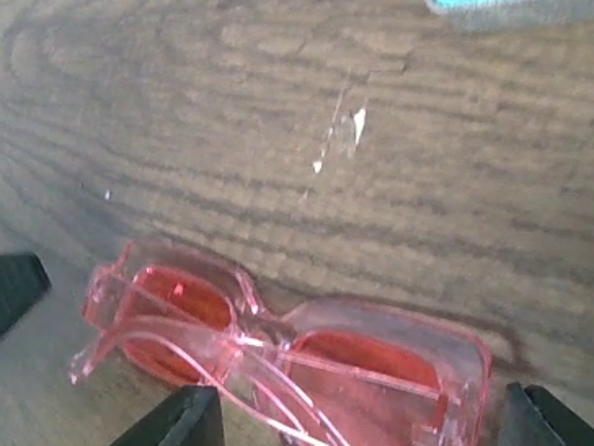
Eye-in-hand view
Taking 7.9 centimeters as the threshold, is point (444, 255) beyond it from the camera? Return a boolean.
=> True
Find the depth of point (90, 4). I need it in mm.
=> Point (90, 4) sits about 324 millimeters away.
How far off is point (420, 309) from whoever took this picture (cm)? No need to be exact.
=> Looks like 16 centimeters.
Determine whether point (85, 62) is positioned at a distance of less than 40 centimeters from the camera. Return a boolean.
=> True
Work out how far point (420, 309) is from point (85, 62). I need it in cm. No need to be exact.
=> My estimate is 23 centimeters.
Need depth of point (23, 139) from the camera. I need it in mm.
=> Point (23, 139) sits about 336 millimeters away.
